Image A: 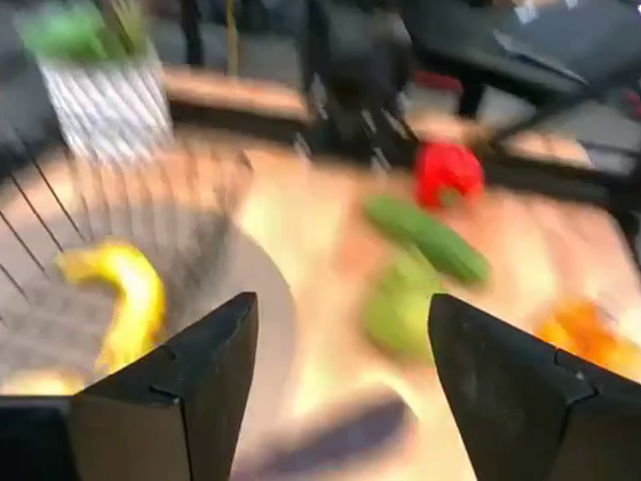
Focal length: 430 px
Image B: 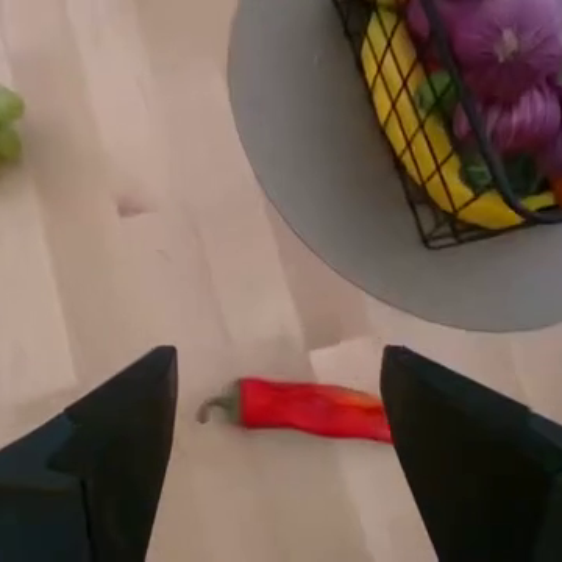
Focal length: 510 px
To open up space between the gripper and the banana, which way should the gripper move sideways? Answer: left
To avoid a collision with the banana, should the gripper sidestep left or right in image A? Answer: right
